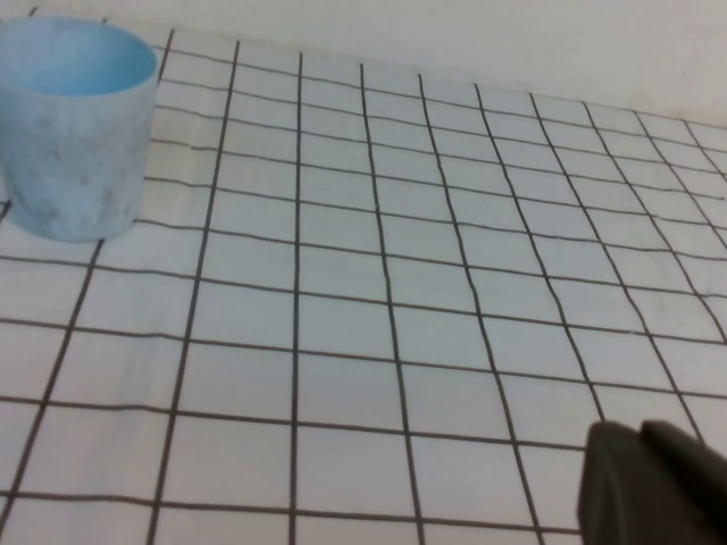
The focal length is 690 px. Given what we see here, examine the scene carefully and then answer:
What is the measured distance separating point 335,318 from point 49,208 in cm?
14.3

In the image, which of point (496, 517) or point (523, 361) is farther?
point (523, 361)

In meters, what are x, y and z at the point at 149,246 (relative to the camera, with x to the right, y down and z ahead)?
(-0.108, -0.021, 0.352)

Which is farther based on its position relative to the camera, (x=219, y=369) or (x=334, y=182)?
(x=334, y=182)

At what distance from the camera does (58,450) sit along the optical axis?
26.0cm

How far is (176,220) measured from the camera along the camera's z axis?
1.220 feet

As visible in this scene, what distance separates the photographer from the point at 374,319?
0.351 metres

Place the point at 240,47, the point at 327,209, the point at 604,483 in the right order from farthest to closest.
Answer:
1. the point at 240,47
2. the point at 327,209
3. the point at 604,483

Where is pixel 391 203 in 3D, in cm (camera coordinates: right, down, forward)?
(1.9, -5.3, 43.2)

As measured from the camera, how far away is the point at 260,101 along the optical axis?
1.595 feet

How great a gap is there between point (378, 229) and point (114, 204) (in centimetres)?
15.0

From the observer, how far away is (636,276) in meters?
0.434

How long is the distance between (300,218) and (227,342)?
0.108m

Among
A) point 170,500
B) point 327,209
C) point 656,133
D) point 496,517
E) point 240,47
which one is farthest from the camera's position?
point 656,133

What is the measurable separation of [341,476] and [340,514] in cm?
1.7

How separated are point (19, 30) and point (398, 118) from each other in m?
0.270

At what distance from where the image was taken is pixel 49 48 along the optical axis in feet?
1.082

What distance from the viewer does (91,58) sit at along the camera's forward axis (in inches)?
13.33

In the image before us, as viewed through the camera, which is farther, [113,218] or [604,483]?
[113,218]

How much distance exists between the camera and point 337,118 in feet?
1.621

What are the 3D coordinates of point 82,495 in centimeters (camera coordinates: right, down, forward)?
(-10.0, 7.5, 24.9)

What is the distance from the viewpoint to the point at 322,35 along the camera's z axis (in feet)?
1.810

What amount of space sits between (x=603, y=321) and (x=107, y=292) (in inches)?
10.48
